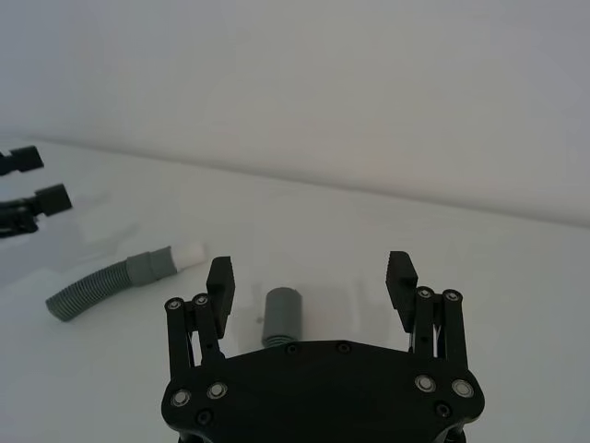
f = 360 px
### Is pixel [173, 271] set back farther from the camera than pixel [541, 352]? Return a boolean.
True

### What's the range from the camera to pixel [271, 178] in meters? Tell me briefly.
Roughly 0.454 m.

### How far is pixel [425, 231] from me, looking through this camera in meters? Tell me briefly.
0.357 m or so.

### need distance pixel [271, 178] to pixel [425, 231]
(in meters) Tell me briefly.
Around 0.196 m, point to point.

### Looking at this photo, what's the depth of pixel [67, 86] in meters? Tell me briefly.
Close to 0.498 m.

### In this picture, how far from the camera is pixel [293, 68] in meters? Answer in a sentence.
It's roughly 0.373 m from the lens.

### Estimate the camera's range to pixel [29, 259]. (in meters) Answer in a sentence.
It's about 0.346 m away.

